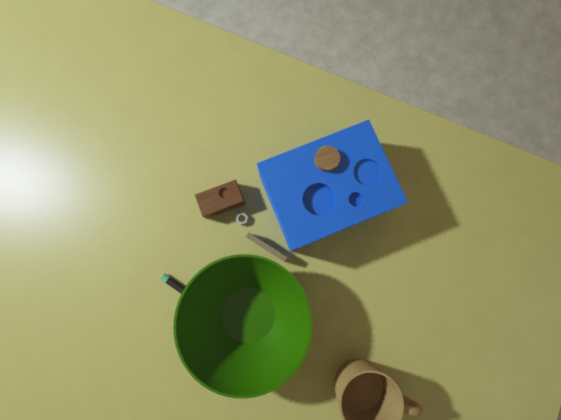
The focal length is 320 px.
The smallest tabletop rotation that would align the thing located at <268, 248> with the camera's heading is 59 degrees.
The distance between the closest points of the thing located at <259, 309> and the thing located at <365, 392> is 6 centimetres.
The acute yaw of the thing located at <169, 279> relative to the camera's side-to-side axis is 34 degrees.
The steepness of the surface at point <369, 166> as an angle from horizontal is 1 degree.
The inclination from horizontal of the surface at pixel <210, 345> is 51 degrees.
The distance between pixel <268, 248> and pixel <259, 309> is 9 centimetres.
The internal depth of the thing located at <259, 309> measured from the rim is 6 centimetres.
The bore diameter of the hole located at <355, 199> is 2 centimetres.
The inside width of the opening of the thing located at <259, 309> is 16 centimetres.
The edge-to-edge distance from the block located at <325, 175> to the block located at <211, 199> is 3 centimetres.
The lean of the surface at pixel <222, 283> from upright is 39 degrees.
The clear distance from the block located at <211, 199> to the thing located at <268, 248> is 4 centimetres.
